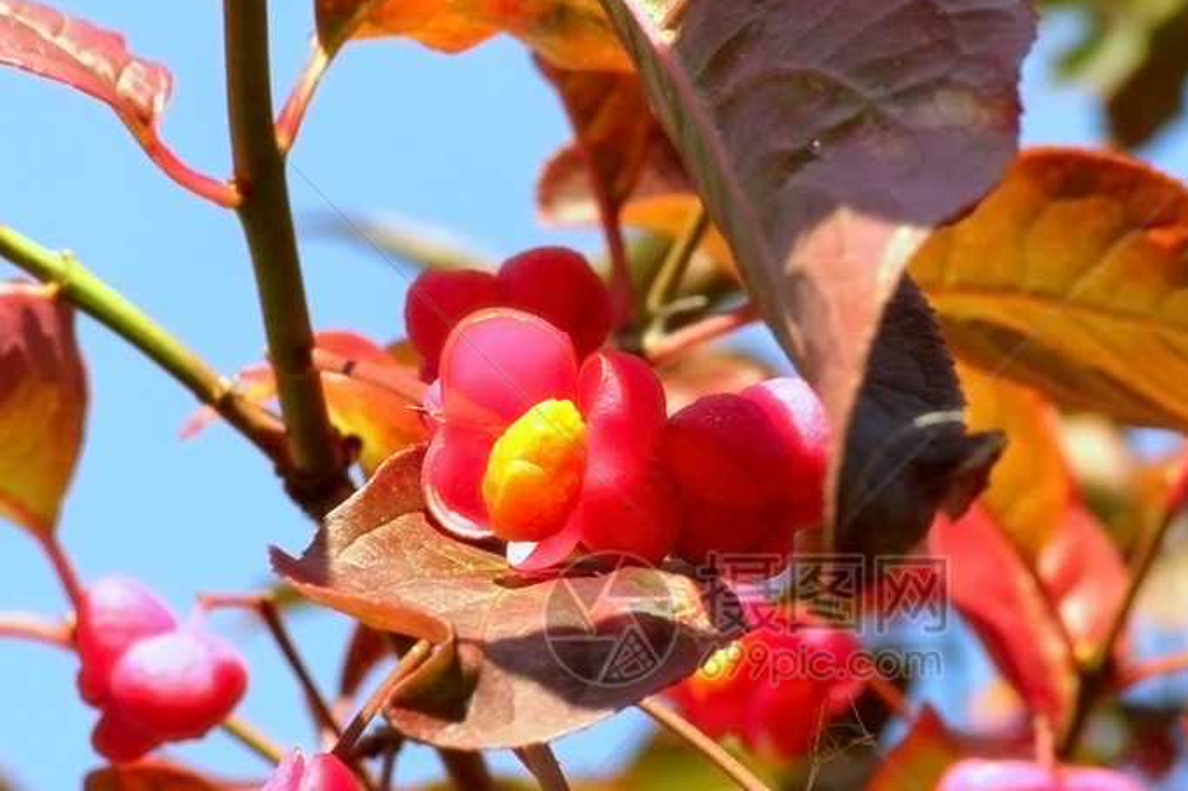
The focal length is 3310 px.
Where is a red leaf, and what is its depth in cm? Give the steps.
Pixel: (503, 621)
Endpoints: (272, 553), (691, 671)
Size in the image = sqrt((691 - 272)^2 + (671 - 553)^2) = 435 px
Actual size: about 1.9 cm
Distance from the camera = focal length * actual size / size in the image = 3310 * 1.9 / 435 = 14.5 cm
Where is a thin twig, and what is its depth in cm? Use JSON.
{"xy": [738, 779], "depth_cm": 17.0}
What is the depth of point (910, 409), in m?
0.141
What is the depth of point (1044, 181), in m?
0.210
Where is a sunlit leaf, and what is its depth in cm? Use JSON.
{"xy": [776, 18], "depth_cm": 14.2}
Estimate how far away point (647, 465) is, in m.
0.157
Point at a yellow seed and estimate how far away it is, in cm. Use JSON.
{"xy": [534, 473], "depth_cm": 15.5}
